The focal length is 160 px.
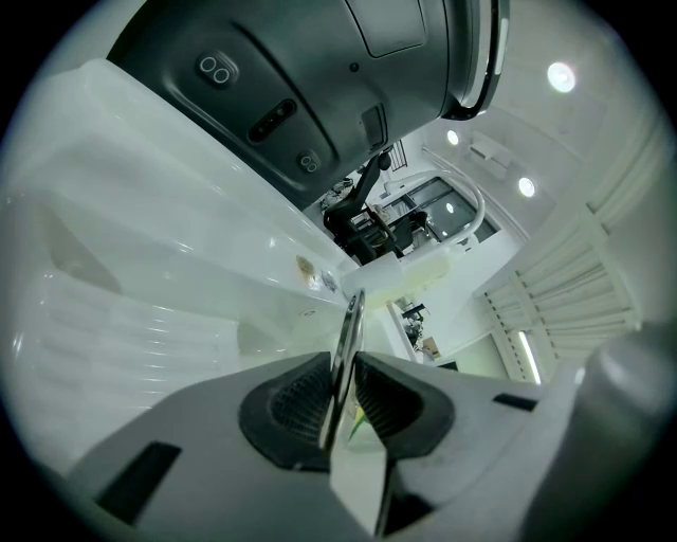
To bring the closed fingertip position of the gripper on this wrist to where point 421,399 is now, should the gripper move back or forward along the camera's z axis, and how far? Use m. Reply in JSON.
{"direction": "back", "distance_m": 0.062}

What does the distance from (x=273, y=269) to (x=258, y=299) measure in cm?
3.4

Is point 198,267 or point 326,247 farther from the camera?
point 326,247

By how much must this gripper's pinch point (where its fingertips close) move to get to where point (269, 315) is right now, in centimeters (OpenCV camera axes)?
(-9.5, 0.1, 7.0)

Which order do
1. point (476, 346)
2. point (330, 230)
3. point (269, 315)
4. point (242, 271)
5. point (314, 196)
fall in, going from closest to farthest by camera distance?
point (242, 271), point (269, 315), point (314, 196), point (330, 230), point (476, 346)

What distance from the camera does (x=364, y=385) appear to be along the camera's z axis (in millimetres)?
90

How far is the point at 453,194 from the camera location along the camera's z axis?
4.491 m

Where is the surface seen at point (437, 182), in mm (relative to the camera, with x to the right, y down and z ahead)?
(3469, -3193, 4817)

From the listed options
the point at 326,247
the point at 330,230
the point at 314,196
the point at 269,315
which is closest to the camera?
the point at 269,315

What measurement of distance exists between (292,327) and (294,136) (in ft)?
1.069

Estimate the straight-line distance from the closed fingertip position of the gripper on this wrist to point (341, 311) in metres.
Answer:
0.171

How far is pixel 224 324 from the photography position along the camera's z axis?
0.131m

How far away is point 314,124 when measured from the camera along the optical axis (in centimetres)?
22.0

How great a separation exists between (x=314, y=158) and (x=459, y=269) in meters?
4.395

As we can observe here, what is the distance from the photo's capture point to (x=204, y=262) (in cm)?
9.4

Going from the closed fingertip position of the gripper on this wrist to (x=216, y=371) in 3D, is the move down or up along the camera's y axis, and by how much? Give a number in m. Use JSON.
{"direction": "down", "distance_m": 0.031}

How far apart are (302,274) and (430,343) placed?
424.0cm

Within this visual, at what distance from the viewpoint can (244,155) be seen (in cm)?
21.2

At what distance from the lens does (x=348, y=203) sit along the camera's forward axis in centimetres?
115.8

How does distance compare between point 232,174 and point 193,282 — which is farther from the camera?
point 232,174

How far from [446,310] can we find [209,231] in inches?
171.38

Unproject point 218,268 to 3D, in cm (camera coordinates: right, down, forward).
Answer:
(-9.3, -0.2, 10.3)

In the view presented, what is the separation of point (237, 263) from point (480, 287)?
15.327 ft

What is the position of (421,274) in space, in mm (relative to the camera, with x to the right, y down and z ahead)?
(162, 8, 302)

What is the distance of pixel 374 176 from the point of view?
120.4 cm

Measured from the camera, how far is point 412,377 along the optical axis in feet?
0.207

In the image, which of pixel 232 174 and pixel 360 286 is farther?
pixel 360 286
